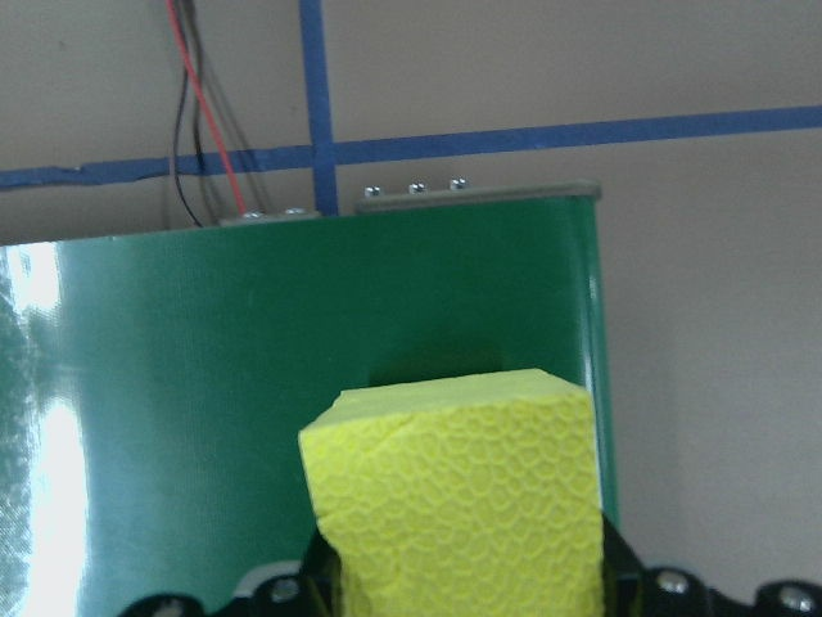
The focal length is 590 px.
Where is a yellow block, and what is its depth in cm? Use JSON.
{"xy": [455, 487], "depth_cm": 12.7}
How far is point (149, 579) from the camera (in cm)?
19.1
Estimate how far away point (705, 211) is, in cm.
26.0
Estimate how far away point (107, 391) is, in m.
0.193
